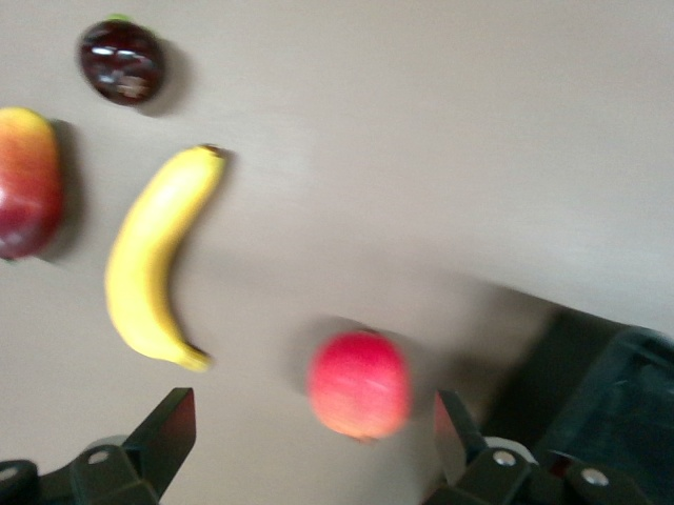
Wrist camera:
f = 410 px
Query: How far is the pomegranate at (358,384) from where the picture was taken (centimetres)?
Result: 28.3 centimetres.
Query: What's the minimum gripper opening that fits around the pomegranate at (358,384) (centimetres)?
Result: 7.7 centimetres.
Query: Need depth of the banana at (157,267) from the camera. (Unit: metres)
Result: 0.334 metres.
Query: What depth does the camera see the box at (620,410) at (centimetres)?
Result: 33.9 centimetres.
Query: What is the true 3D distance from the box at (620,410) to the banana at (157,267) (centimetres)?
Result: 40.3 centimetres.
